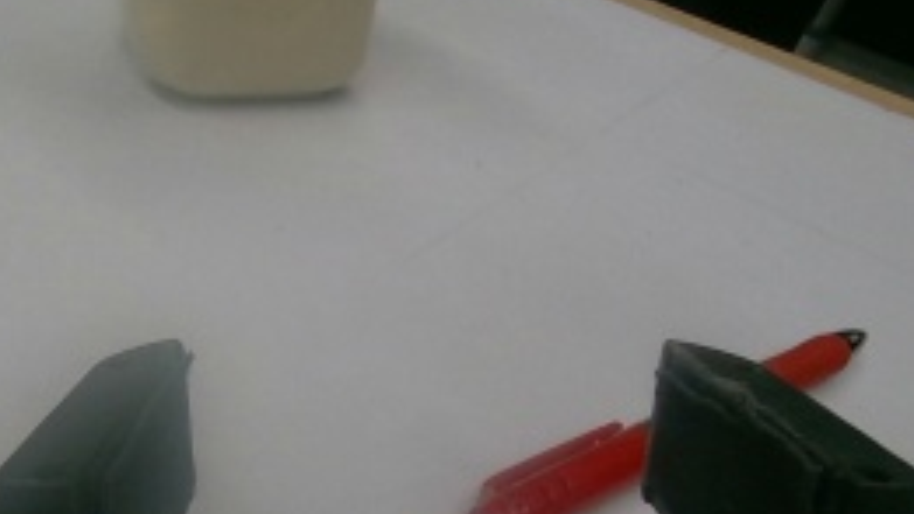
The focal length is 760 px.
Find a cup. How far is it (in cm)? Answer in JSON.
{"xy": [253, 19], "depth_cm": 24.1}
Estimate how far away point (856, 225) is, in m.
0.269
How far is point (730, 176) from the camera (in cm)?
28.3
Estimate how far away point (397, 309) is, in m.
0.198
